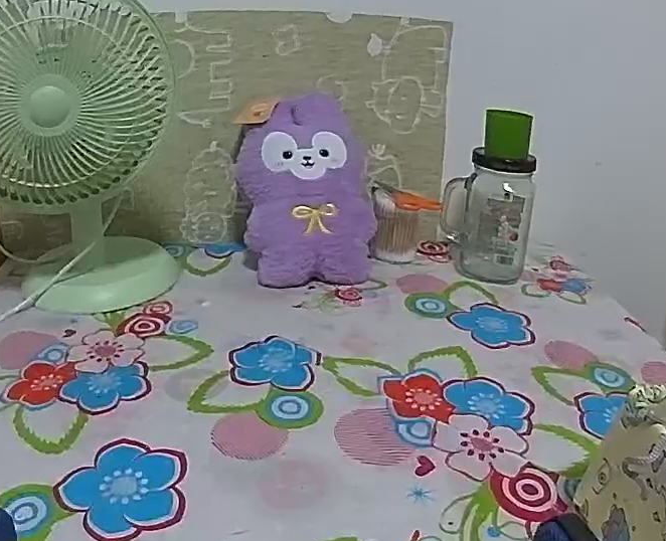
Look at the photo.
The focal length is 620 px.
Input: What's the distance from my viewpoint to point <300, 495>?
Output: It's about 36.0cm away.
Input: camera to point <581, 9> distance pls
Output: 71.7cm, roughly.
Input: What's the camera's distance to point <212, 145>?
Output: Roughly 71.8cm.
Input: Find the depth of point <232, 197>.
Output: Somewhere near 74.7cm.
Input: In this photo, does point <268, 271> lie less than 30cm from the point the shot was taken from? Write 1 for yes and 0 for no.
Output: 0
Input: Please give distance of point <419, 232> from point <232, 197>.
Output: Just about 22.7cm.
